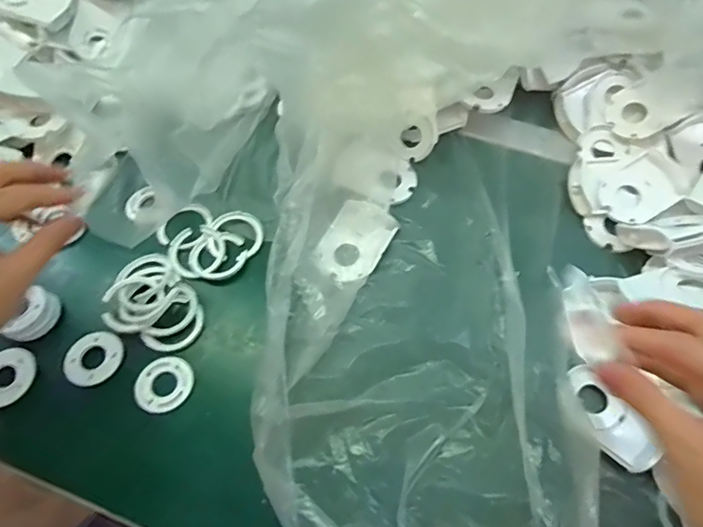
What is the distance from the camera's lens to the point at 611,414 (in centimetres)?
37.5

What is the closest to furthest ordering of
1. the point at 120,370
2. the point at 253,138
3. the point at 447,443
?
the point at 447,443 → the point at 120,370 → the point at 253,138

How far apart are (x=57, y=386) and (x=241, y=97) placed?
0.325 metres

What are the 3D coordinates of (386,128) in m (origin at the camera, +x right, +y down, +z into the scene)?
(0.035, -0.131, 0.485)

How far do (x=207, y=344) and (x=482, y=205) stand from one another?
0.917 feet

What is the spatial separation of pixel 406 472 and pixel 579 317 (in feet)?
0.595

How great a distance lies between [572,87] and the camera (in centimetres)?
52.1

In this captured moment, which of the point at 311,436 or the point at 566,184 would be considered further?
the point at 566,184

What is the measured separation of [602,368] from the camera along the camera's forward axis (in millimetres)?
250

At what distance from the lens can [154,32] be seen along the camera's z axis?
0.482 metres

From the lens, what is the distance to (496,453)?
0.364 m

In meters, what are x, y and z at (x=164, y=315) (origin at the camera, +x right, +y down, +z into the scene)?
(-0.159, 0.045, 0.443)

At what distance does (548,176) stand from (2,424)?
519 mm

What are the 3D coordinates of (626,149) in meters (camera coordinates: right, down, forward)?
(0.281, -0.117, 0.492)

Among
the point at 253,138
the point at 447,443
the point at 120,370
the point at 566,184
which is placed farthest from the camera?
the point at 253,138

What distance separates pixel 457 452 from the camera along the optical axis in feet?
1.204

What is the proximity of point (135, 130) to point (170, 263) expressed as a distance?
0.455ft

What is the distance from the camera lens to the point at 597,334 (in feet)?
0.842

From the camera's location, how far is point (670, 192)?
0.455m

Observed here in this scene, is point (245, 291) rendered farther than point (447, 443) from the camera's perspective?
Yes

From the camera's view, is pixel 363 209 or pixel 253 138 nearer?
pixel 363 209

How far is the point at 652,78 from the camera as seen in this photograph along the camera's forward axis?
0.479 meters

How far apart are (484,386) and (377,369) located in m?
0.086
